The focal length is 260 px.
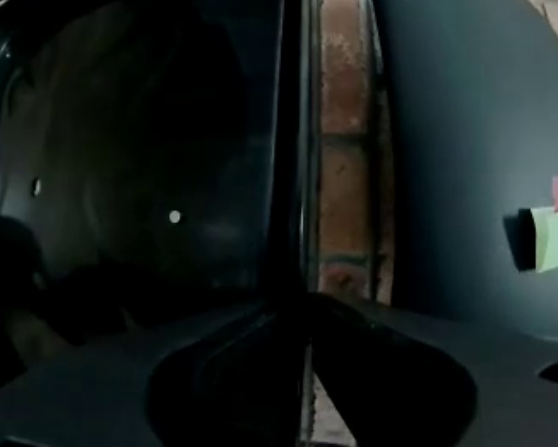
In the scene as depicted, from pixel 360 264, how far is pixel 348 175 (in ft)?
0.286

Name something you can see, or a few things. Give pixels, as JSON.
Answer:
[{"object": "folding chair", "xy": [148, 113]}]

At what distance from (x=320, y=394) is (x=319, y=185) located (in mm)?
229

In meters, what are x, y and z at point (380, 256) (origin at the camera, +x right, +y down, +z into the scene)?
(0.096, 0.033, 0.239)

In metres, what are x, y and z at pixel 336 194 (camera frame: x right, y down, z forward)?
(0.055, -0.027, 0.246)

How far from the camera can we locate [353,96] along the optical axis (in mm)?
232

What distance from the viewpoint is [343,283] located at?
25.1 centimetres

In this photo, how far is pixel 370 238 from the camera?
0.789ft

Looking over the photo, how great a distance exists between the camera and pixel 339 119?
238 millimetres

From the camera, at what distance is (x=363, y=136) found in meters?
0.233

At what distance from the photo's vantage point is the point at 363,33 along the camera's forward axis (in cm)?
22.1

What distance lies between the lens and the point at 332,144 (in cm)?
24.3

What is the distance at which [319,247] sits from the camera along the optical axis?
10.05 inches

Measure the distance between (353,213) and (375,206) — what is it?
22 mm
